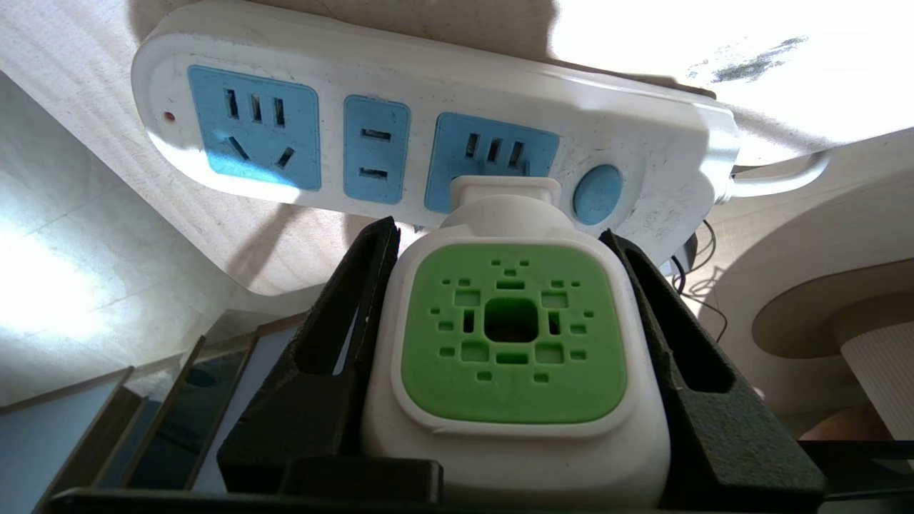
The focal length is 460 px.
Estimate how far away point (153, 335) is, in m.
1.720
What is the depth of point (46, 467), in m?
1.749
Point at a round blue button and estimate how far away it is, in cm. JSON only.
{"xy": [598, 195], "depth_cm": 15.0}
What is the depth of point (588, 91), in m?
0.138
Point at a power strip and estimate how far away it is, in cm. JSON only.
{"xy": [428, 93], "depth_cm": 13.2}
